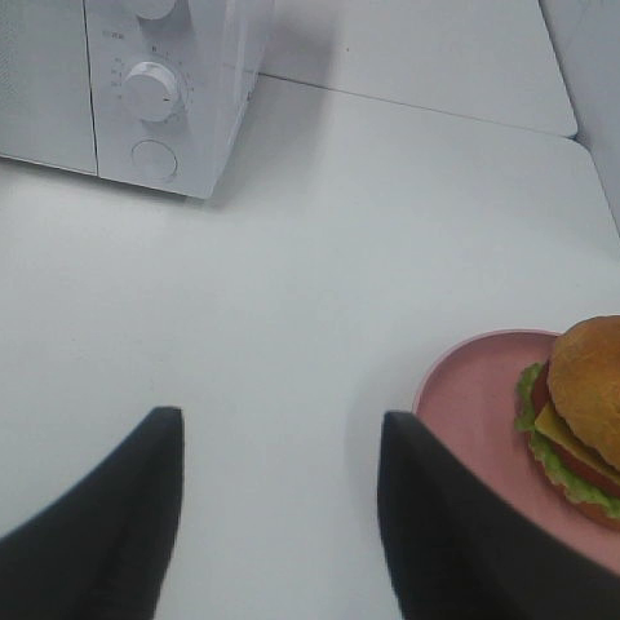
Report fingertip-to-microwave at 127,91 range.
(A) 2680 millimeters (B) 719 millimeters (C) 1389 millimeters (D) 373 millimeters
D
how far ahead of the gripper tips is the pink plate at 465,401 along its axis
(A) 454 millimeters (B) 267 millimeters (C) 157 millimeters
B
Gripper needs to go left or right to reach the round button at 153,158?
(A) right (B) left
B
